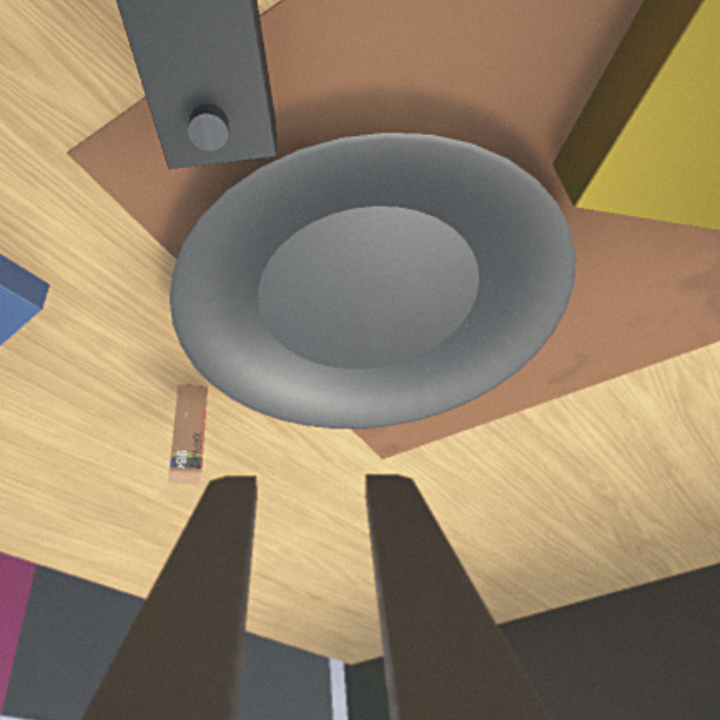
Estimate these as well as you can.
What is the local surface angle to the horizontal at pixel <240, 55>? 0 deg
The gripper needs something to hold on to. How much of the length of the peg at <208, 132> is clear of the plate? 0.7cm
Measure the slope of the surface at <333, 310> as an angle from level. 0 deg
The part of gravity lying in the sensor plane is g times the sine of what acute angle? 50 deg
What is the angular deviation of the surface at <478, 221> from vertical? 68 deg
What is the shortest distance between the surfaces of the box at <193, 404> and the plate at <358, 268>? 1.8cm
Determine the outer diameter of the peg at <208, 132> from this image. 1.4cm
